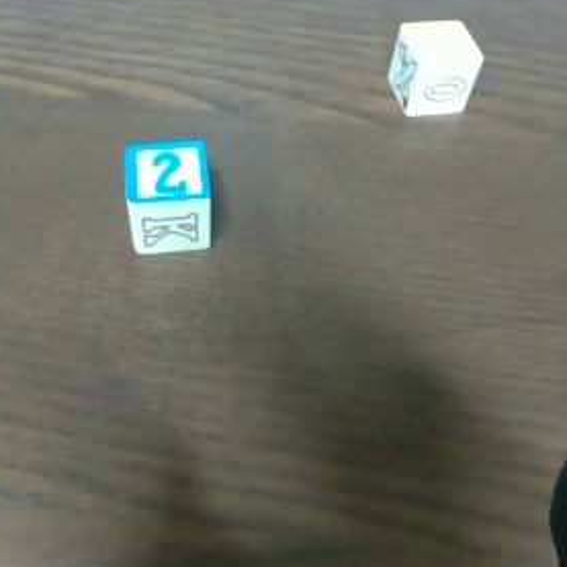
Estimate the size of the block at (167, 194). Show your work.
Actual span ≈ 4.0 cm
Edges: (164, 141), (172, 250)
Apparent span = √((172 - 164)² + (250 - 141)²) = 109 px
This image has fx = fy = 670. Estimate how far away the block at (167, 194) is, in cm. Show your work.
Distance from the camera = focal length × actual span / apparent span = 670 × 4.0 / 109 = 24.6 cm
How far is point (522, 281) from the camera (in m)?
0.255
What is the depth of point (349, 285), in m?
0.251
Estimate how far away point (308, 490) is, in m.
0.204
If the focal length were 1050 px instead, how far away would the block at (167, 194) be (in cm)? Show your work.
Distance from the camera = focal length × actual span / apparent span = 1050 × 4.0 / 109 = 38.5 cm
